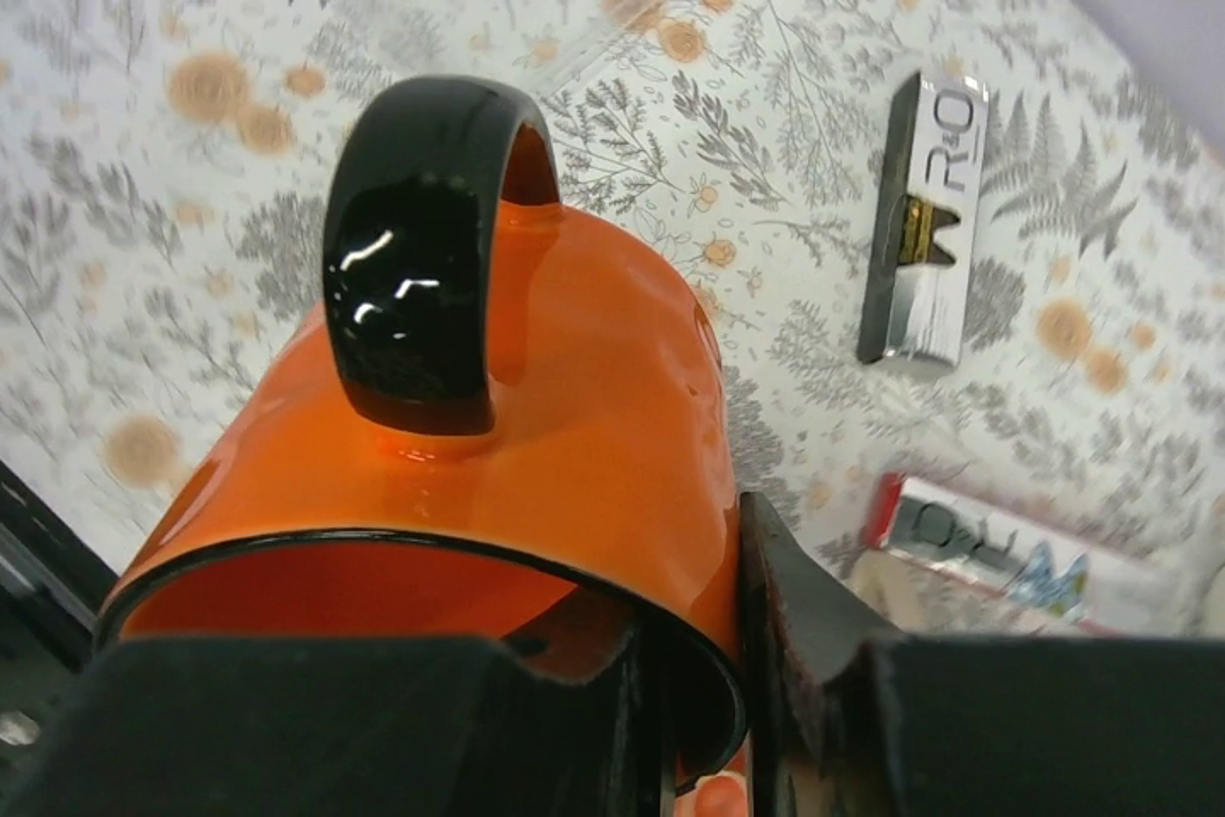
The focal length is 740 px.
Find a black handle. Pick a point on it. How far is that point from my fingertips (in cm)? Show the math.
Where the fingertips would meet: at (712, 507), depth ≈ 14.9 cm
Black handle: at (415, 256), depth ≈ 6.6 cm
Forward = object depth − fingertip depth = 6.6 − 14.9 = -8.3 cm
Right of the fingertips ≈ -2.6 cm
Down from the fingertips ≈ -3.3 cm
Total distance = √(forward² + right² + down²) = √((-8.3)² + (-2.6)² + (-3.3)²) = 9.3 cm
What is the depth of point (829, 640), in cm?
7.4
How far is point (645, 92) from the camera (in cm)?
47.3
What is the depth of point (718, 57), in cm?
48.2
